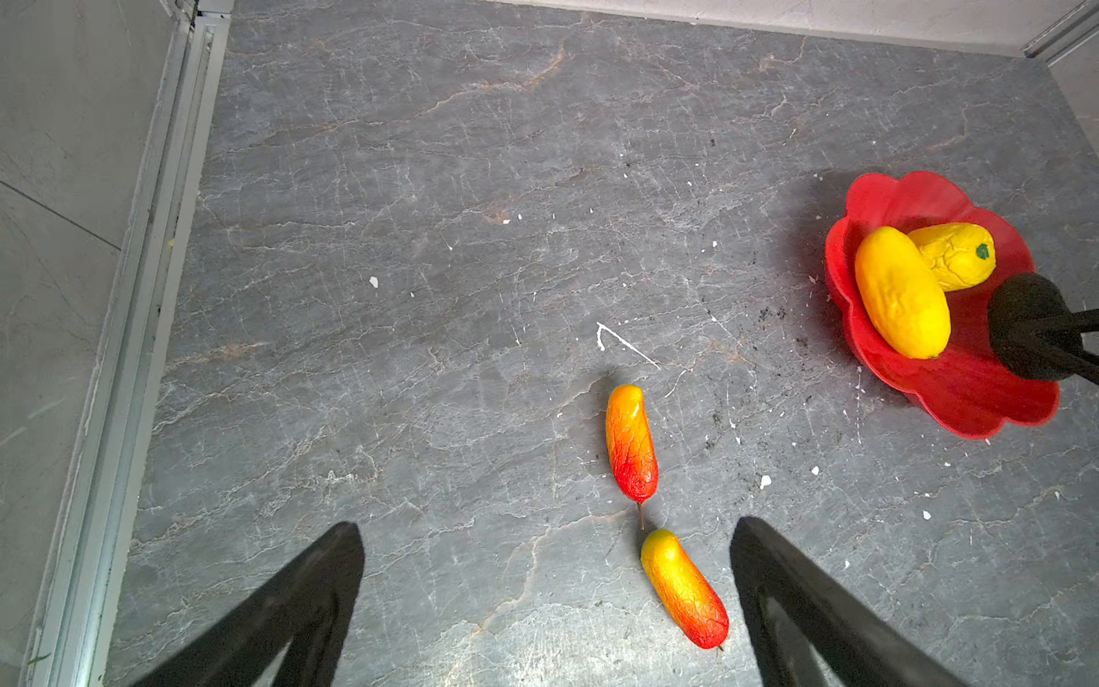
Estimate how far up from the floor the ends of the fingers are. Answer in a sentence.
The tips are 22.4 cm up.
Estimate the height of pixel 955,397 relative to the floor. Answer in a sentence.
It's 2.4 cm up.
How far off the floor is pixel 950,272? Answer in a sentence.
It's 5.0 cm up.
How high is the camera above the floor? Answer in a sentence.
It's 32.8 cm up.
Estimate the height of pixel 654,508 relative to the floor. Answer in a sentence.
It's 0.0 cm up.
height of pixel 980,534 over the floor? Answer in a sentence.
Its height is 0.0 cm.
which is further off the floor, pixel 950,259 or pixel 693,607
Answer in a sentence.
Pixel 950,259 is higher.
